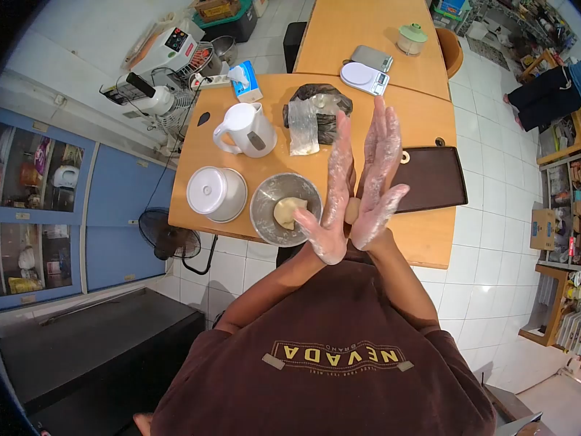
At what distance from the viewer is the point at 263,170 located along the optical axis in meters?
0.838

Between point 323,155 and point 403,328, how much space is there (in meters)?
0.658

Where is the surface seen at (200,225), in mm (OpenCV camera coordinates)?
(-370, 29, 862)

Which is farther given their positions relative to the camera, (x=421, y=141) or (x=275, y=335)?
(x=421, y=141)

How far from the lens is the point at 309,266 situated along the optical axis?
313mm

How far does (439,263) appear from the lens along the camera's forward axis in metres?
0.693

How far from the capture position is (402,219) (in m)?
0.693

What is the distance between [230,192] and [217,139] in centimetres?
18.6

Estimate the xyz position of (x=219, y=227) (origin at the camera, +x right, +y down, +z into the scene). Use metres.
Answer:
(-0.275, 0.034, 0.836)

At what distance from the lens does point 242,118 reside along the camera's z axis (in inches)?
24.91

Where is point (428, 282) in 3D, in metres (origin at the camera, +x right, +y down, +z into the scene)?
(0.944, 0.439, 1.285)

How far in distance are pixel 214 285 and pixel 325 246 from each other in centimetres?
156.5

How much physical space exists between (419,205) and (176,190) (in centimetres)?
100.9

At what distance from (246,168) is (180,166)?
0.339 metres

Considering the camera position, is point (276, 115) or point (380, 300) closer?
point (380, 300)

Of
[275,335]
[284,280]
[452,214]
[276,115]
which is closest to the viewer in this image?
[275,335]

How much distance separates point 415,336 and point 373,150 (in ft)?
0.865

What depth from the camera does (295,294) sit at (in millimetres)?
361

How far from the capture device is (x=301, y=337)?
25.6 cm

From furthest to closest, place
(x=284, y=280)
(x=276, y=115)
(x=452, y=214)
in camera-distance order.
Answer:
(x=276, y=115)
(x=452, y=214)
(x=284, y=280)

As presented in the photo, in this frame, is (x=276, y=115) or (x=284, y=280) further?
(x=276, y=115)

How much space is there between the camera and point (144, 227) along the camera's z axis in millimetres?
1213

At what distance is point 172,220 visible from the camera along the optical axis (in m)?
0.894
